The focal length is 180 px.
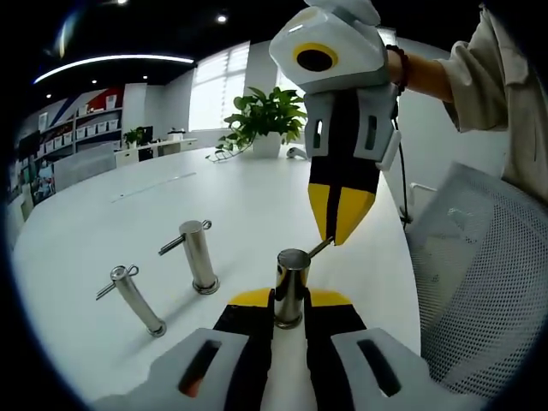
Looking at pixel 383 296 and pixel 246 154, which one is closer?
pixel 383 296

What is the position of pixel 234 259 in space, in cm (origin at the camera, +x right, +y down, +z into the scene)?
(-5.7, 5.6, 18.7)

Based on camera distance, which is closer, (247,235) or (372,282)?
(372,282)

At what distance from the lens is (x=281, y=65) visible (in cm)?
10.3

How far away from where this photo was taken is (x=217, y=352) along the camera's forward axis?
0.046 metres

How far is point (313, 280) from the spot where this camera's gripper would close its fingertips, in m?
0.060

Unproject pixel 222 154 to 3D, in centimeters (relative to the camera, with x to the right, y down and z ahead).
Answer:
(-32.6, -27.5, 85.2)

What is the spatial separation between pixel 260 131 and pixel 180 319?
2.521 ft

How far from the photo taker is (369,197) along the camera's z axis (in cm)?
11.3

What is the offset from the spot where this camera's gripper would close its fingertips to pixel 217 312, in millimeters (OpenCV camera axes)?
(-59, 26, 7)

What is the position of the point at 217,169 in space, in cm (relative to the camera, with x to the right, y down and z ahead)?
(-23.1, -13.4, 57.1)

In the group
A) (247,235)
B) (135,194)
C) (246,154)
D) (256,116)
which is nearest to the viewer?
(247,235)

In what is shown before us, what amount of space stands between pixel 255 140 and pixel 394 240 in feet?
2.349

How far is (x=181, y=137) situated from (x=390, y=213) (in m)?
3.814

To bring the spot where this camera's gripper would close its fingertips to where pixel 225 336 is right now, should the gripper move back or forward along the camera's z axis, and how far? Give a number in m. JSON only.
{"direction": "back", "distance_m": 0.060}

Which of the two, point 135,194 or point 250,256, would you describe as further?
point 135,194

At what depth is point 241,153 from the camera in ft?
3.096

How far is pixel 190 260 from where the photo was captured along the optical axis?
12.5 cm

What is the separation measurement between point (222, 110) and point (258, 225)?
11.549ft

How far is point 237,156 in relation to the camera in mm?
844

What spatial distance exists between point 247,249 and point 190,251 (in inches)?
3.62

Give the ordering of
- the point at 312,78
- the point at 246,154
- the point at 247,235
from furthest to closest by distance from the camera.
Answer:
the point at 246,154, the point at 247,235, the point at 312,78

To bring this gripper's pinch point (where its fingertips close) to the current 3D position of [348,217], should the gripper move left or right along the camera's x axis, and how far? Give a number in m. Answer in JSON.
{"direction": "right", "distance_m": 0.040}

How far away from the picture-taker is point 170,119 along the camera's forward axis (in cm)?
366.9

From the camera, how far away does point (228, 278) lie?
0.526 feet

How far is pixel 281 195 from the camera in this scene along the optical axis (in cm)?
38.3

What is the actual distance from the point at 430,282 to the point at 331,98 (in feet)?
0.774
